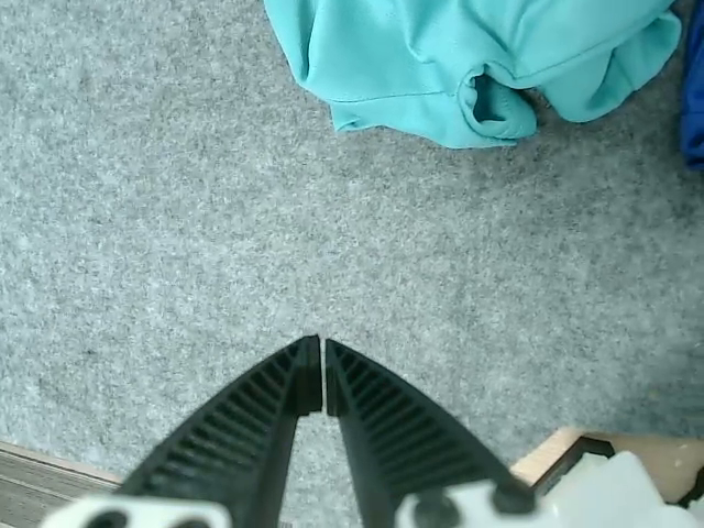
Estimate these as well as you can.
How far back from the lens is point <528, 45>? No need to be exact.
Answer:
19 centimeters
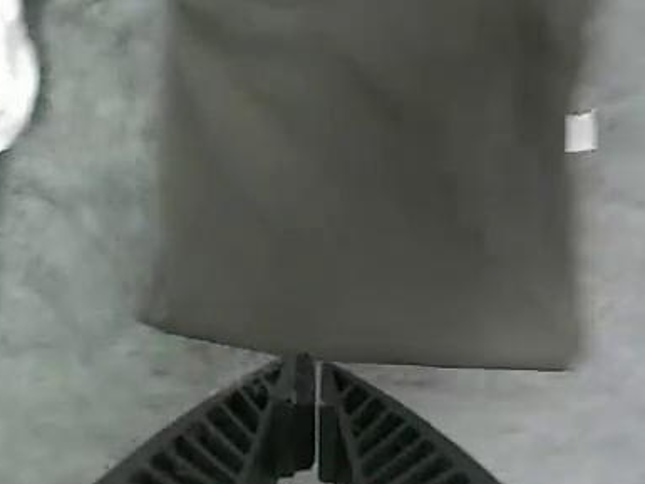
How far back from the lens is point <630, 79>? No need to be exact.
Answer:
31 centimeters
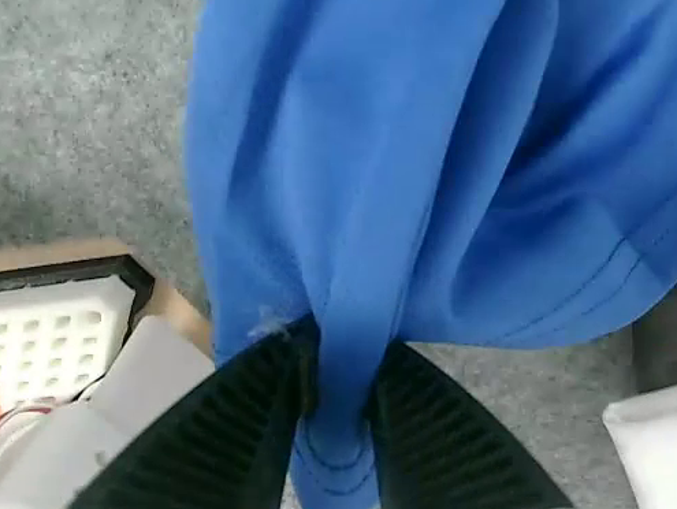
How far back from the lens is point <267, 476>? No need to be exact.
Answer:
10 centimeters
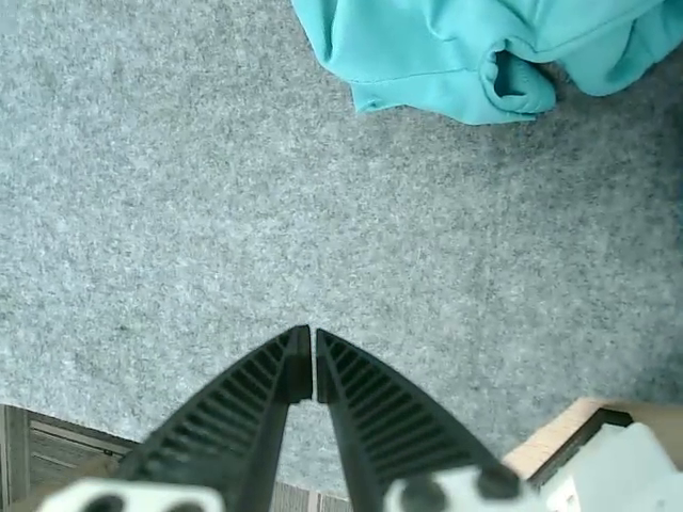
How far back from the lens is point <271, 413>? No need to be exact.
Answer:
10 centimeters
